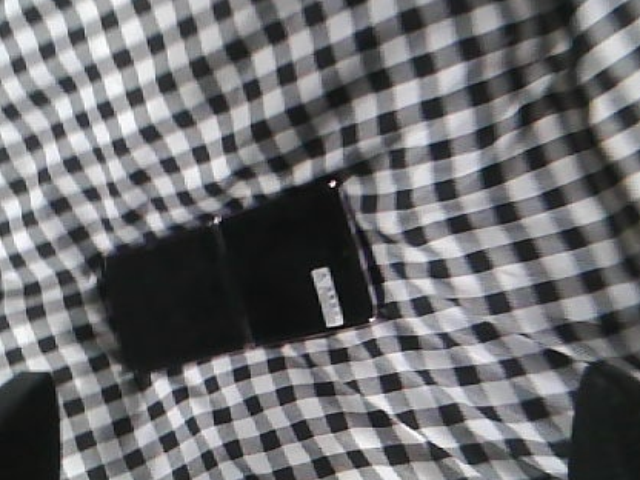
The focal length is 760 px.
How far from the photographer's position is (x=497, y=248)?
0.701ft

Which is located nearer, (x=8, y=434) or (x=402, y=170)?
(x=8, y=434)

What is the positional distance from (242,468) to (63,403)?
11.1 cm

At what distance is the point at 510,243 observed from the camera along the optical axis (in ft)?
0.70

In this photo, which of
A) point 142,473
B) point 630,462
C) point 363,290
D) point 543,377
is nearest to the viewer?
point 630,462

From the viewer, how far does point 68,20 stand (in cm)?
38.9

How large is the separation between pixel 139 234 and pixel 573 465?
0.34m

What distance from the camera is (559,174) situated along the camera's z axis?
329mm

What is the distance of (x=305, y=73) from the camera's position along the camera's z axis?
13.45 inches

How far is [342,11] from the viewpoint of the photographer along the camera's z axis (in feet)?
1.07

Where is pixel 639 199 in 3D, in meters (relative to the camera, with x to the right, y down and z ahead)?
(0.133, -0.017, 0.320)

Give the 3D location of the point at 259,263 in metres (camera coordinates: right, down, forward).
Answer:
(-0.031, 0.013, 0.399)

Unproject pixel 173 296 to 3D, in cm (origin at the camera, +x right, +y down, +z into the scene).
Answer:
(-8.2, 3.1, 42.7)

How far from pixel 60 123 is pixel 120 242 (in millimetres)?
74

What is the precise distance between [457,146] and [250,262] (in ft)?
0.43

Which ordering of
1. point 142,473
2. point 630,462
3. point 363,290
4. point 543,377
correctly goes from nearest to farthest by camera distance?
point 630,462, point 543,377, point 363,290, point 142,473

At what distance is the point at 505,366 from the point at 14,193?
0.940 feet

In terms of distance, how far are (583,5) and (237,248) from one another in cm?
20.3

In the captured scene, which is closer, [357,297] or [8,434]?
[8,434]

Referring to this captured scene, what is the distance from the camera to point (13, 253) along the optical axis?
0.44m

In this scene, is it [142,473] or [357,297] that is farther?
[142,473]

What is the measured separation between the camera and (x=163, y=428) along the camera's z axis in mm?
431

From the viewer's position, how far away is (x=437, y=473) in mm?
337
